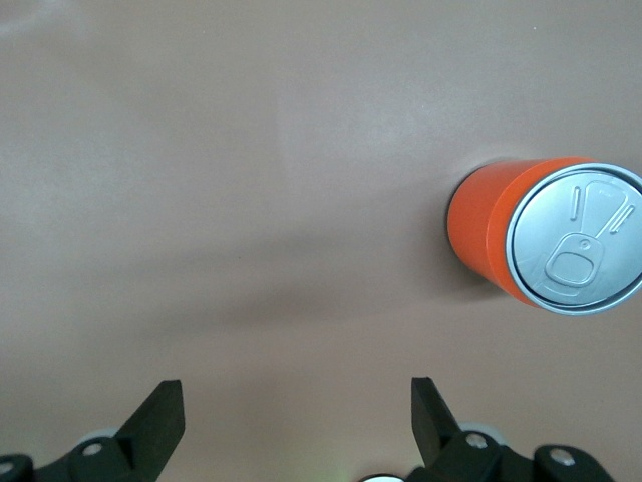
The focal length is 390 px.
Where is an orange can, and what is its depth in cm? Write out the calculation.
Pixel: (549, 228)
Edge pixels: (544, 159), (544, 307)
Span in the image = 307 − 159 = 148 px
Real span ≈ 16.7 cm
Distance from the camera = focal length × real span ÷ span in the image = 390 × 16.7 ÷ 148 = 44.0 cm
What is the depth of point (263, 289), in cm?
64.9
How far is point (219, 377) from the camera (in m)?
0.685
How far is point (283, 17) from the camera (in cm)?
56.4
